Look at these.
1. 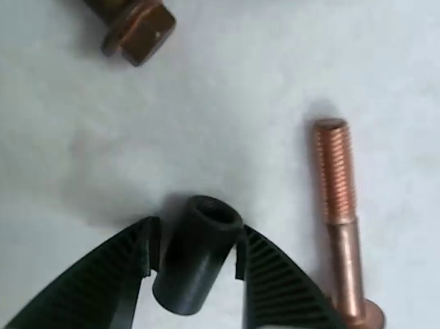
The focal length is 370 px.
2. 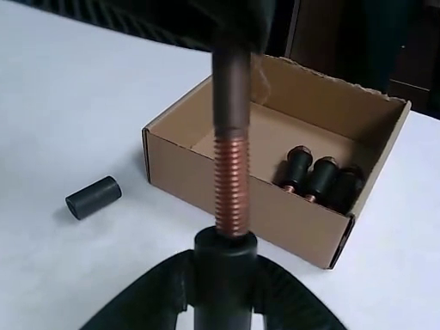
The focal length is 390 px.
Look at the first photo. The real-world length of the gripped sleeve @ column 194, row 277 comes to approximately 4 cm.
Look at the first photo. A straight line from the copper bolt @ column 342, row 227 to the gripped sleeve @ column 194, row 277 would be 5 cm long.
